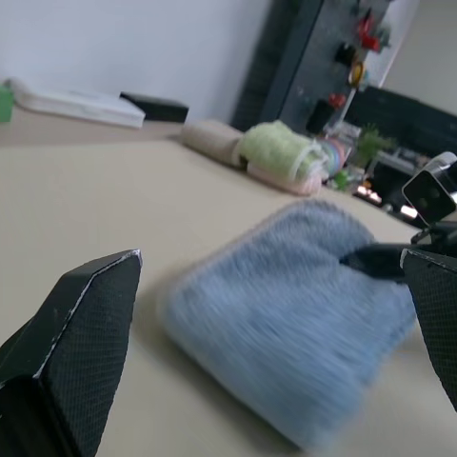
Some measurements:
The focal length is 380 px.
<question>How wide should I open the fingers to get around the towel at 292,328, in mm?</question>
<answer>I'd put it at 113 mm.</answer>
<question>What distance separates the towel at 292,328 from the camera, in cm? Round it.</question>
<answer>It's 20 cm away.</answer>
